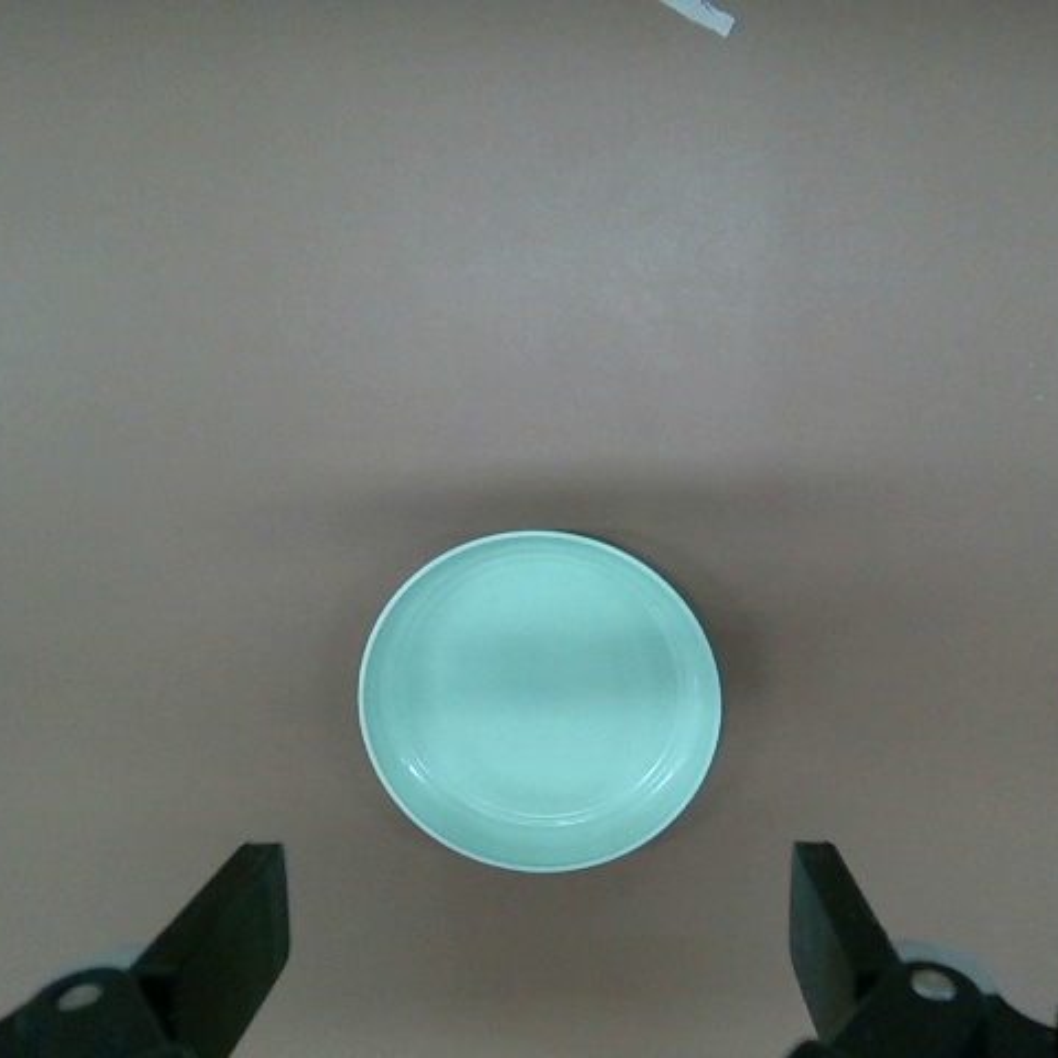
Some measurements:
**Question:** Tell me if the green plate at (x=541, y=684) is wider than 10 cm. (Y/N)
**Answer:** Y

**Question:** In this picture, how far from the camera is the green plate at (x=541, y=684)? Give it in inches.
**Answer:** The green plate at (x=541, y=684) sits about 18.9 in away.

